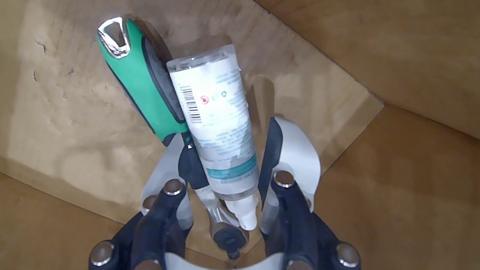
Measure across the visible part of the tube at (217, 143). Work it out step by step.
Real size ≈ 3.5 cm
Opposite edges: (197, 149), (252, 133)
Apparent size = √((252 − 197)² + (149 − 133)²) = 57 px
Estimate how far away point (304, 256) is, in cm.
6.4
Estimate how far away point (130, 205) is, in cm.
19.3
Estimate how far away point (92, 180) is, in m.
0.180
